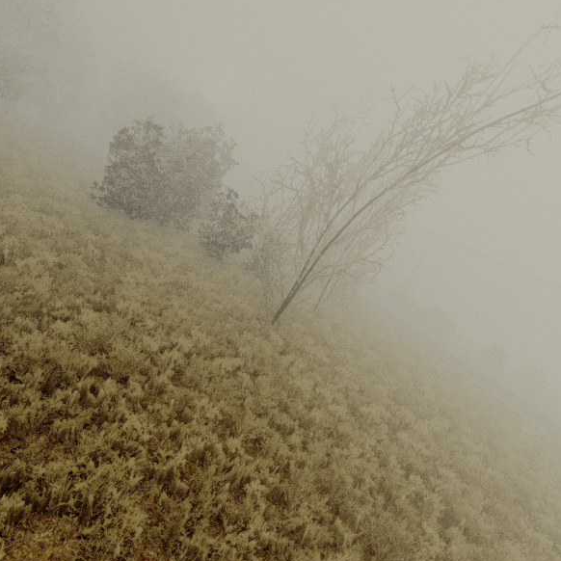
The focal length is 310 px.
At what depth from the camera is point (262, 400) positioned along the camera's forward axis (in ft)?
21.7

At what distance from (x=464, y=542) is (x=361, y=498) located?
203 centimetres

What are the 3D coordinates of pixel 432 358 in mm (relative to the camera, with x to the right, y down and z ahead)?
(9873, 5049, 19760)

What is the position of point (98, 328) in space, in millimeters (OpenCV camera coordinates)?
(-3376, 893, 5836)

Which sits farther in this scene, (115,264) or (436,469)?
(115,264)

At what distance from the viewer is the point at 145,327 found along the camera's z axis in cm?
755

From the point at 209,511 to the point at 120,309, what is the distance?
502 centimetres

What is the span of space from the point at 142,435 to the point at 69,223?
9.74 m

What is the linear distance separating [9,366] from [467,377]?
81.2ft

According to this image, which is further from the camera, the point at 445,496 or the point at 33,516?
the point at 445,496

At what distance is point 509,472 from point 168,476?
1061 centimetres

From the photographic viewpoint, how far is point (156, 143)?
611 inches

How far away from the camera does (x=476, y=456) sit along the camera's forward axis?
902 cm

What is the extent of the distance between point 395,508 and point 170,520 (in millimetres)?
4619

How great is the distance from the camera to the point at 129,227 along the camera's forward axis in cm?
1529

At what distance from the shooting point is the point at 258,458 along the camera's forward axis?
17.5ft

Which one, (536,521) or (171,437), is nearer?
(171,437)

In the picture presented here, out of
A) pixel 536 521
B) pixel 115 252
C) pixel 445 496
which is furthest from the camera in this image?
pixel 115 252

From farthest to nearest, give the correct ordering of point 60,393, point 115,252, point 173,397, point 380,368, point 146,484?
point 380,368 > point 115,252 > point 173,397 > point 60,393 > point 146,484

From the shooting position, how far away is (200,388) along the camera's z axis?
640 cm

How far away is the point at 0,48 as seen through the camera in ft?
83.0

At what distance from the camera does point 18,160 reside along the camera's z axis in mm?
15846
